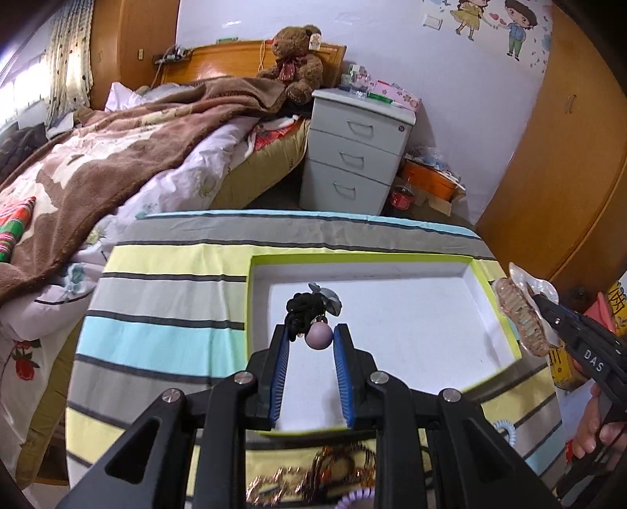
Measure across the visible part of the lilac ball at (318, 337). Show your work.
Actual size ≈ 1.6 cm
Edges: (313, 349), (326, 323)
Size in the image = sqrt((326 - 313)^2 + (349 - 323)^2) = 29 px
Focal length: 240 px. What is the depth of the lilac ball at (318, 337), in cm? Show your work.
Distance = focal length * actual size / size in the image = 240 * 1.6 / 29 = 13.2 cm
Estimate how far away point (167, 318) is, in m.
0.193
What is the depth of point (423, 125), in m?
1.035
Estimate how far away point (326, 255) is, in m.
0.232
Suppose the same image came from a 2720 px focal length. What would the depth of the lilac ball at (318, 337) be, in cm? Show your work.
Distance = focal length * actual size / size in the image = 2720 * 1.6 / 29 = 150.1 cm
